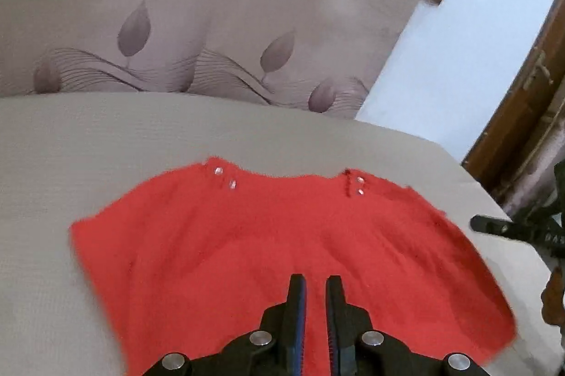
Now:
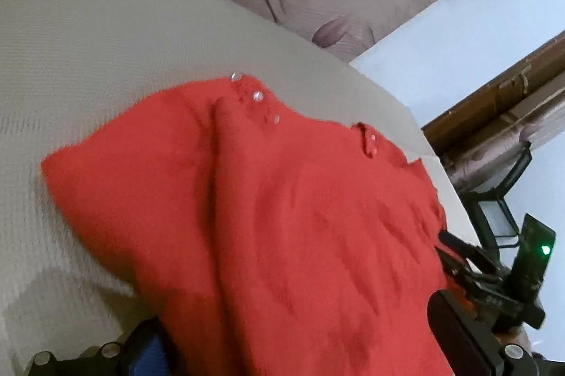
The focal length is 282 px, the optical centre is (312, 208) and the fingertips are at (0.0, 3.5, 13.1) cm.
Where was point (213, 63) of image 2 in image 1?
[192, 155]
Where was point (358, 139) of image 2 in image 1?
[341, 184]
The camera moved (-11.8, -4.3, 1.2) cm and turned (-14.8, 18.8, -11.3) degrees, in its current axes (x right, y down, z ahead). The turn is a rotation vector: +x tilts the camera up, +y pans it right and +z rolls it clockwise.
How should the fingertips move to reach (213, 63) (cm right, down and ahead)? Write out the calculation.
In image 1: (192, 155)
Lens distortion: significant, but it mostly cancels in the depth
With the camera's turn undone = (192, 155) rotated by (14.8, -18.8, 11.3) degrees = (63, 6)
Disparity in x = 63 - 213 = -150 px
Pixels from centre = 63 - 312 = -249 px
Depth = (focal length * move right - pixels from centre * move ahead) / disparity = (282 * (-11.8) - (-249) * 1.2) / (-150) = (-3327.6 - (-298.8)) / (-150) = -3028.8 / (-150) = 20.2 cm
Right of the camera ~ -8.3 cm
Down from the camera ~ -12.1 cm
From the fingertips = (right, down, depth) - fingertips = (-8.3, -12.1, 20.2) - (0.0, 3.5, 13.1) = (-8.3, -15.6, 7.1) cm
Between the fingers? no
